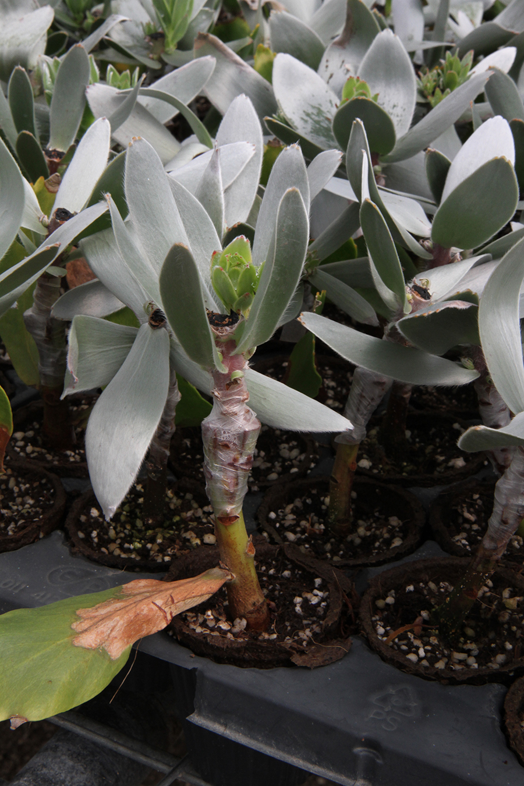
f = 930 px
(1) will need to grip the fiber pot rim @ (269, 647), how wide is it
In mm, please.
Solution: 54 millimeters or so.
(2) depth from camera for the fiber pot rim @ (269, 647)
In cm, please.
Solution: About 28.7 centimeters.
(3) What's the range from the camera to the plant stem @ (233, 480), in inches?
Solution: It's about 10.2 inches away.
